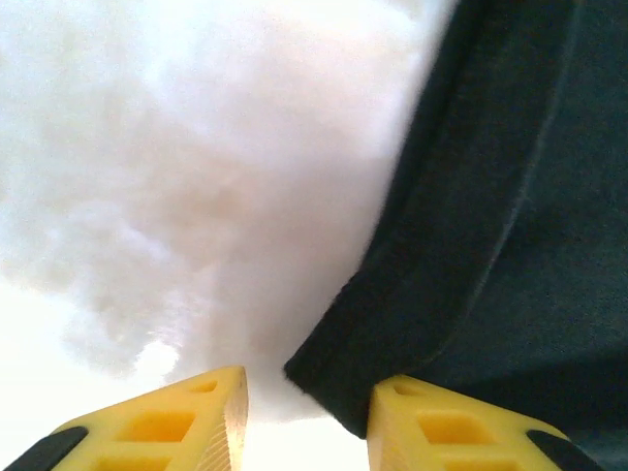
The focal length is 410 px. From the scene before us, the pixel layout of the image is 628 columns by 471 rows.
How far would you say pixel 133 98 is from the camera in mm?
100

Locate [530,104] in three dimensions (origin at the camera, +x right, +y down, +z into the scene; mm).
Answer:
(52, -31, 98)

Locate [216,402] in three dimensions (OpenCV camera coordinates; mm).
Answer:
(-18, 30, 72)

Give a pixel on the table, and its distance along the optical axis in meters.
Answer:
(134, 144), 0.101 meters

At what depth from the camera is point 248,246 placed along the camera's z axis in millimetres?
104

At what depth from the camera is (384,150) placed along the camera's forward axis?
104 millimetres

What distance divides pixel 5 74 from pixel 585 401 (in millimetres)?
168

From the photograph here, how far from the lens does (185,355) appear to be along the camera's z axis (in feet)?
0.347

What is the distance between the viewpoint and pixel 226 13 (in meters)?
0.100

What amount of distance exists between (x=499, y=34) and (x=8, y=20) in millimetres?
121

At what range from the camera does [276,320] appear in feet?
0.347

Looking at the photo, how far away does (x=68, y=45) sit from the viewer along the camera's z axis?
0.099 meters

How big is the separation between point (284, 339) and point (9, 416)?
0.077m

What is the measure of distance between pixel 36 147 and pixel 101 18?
3.6 cm

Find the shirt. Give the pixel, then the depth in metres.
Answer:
[515, 248], 0.104 metres

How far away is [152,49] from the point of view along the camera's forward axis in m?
0.100
